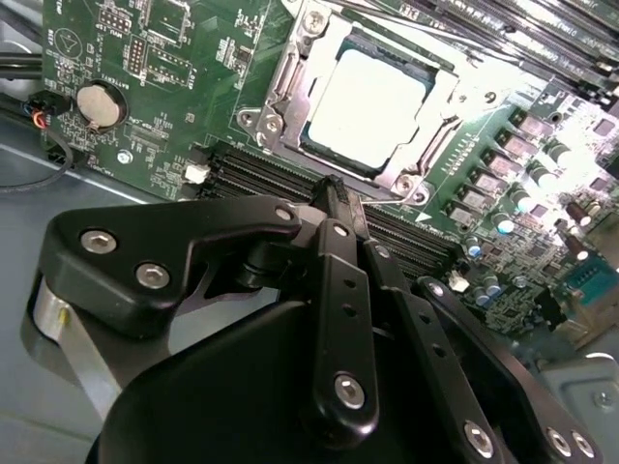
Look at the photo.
| the spot at pixel [464, 233] observed depth | 208 millimetres |
| the socket at [363, 105] observed depth | 166 millimetres |
| the silvery bracket at [289, 92] observed depth | 168 millimetres |
| the spot at pixel [384, 414] observed depth | 73 millimetres |
| the spot at pixel [73, 330] observed depth | 71 millimetres |
| the spot at pixel [493, 396] observed depth | 95 millimetres |
